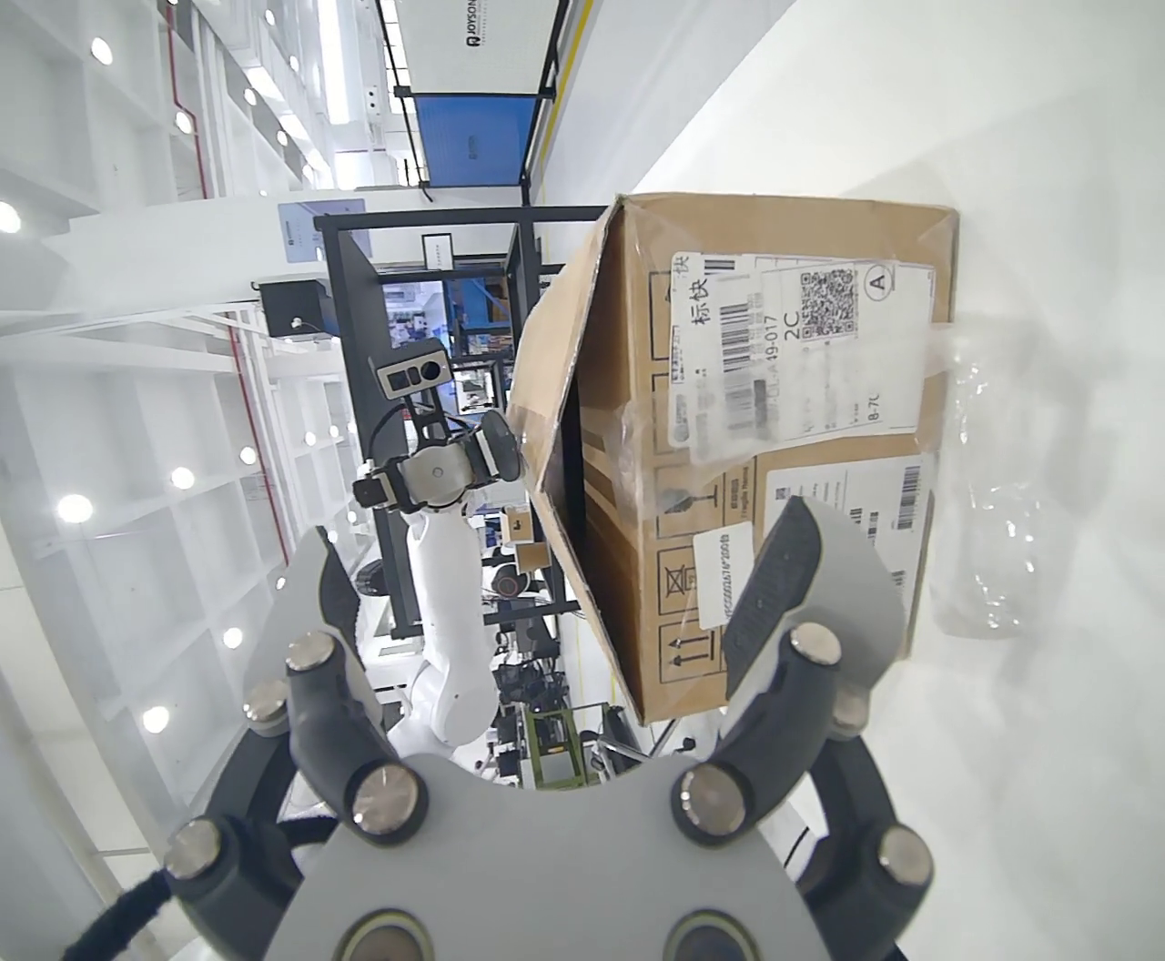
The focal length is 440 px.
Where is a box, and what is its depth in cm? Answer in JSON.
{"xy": [669, 271], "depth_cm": 16.8}
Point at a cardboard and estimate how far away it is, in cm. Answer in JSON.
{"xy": [601, 325], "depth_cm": 20.3}
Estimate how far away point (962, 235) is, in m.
0.189
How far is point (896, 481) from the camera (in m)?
0.215
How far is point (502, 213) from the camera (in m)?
0.811
